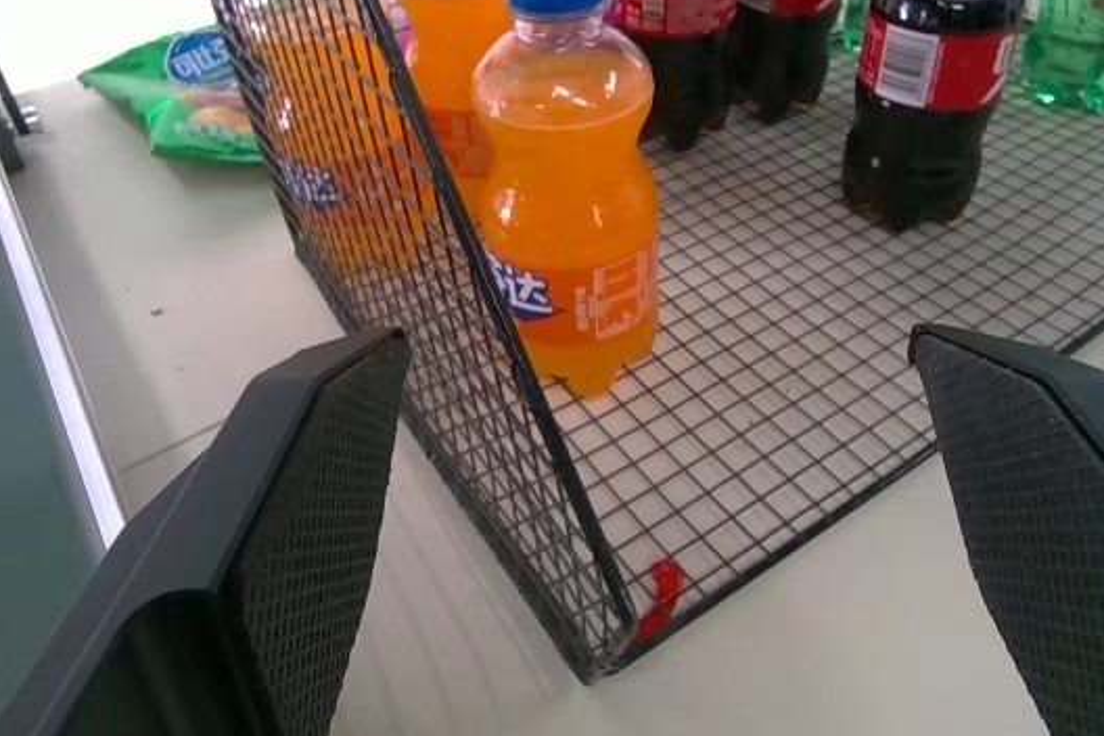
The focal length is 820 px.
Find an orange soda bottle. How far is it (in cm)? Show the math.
Pixel: (563, 174)
Opposite edges: (490, 168), (647, 168)
Apparent size = 647 - 490 = 157 px
Real size ≈ 5.0 cm
Depth = focal length · real size / apparent size = 820 · 5.0 / 157 = 26.1 cm
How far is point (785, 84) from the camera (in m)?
0.437
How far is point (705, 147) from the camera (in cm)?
43.9
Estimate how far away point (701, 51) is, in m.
0.393
